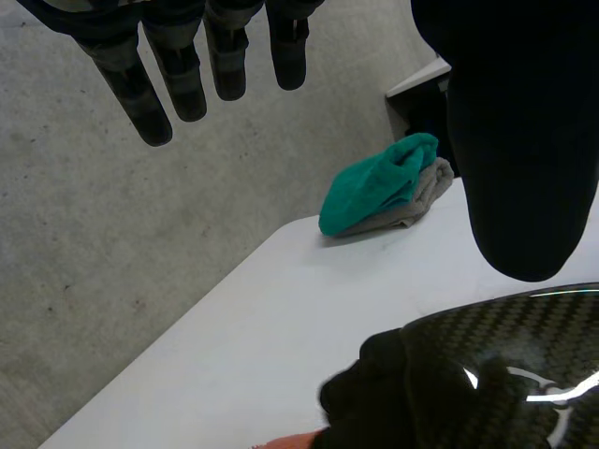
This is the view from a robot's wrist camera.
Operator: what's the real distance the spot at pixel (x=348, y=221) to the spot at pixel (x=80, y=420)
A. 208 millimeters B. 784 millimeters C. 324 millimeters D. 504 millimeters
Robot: D. 504 millimeters
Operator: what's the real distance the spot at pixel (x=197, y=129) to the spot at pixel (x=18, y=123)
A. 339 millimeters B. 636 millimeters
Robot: A. 339 millimeters
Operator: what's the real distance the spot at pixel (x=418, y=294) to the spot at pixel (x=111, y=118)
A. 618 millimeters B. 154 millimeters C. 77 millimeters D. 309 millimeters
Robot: A. 618 millimeters
